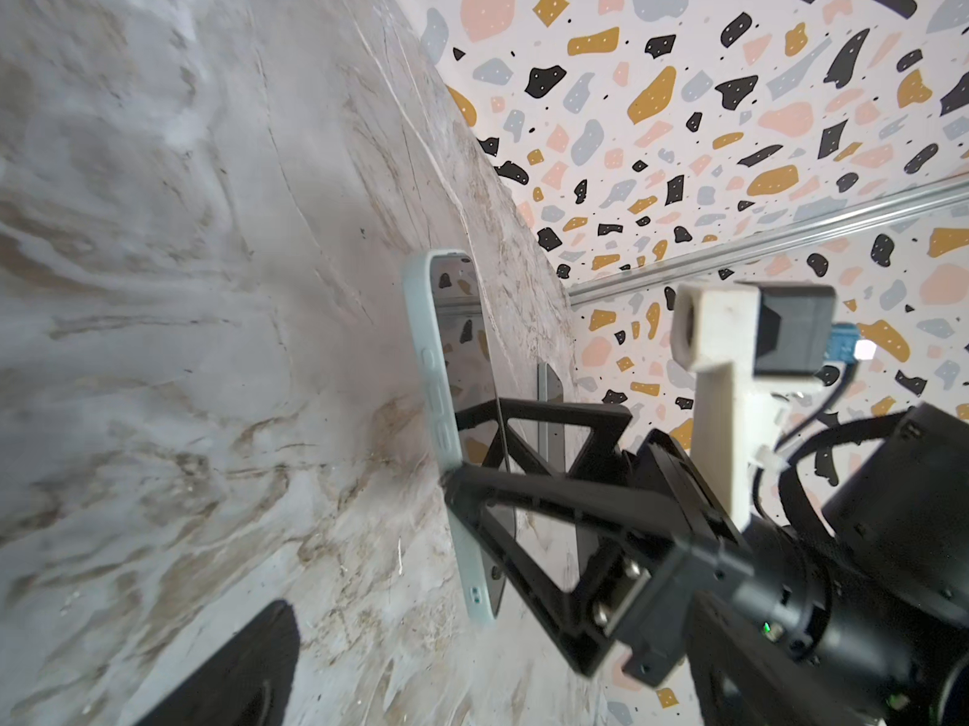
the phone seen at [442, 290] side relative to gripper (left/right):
left
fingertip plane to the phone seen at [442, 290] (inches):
4
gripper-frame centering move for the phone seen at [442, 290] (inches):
left 1, then up 2
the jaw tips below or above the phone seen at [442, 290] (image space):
below
